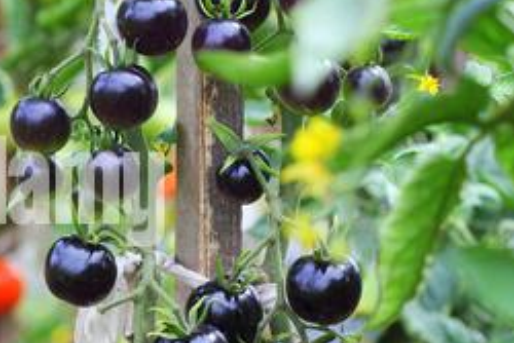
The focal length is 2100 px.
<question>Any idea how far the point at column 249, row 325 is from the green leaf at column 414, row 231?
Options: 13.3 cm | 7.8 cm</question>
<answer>13.3 cm</answer>
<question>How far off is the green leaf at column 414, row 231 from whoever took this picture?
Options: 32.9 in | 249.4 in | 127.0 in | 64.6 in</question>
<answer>32.9 in</answer>
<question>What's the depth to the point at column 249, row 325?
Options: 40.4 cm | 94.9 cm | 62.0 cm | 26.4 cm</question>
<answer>94.9 cm</answer>
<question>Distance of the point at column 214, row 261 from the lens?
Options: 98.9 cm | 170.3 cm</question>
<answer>98.9 cm</answer>
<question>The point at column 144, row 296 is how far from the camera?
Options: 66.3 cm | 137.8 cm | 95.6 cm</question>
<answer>95.6 cm</answer>
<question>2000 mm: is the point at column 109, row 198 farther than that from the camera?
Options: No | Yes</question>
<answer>No</answer>
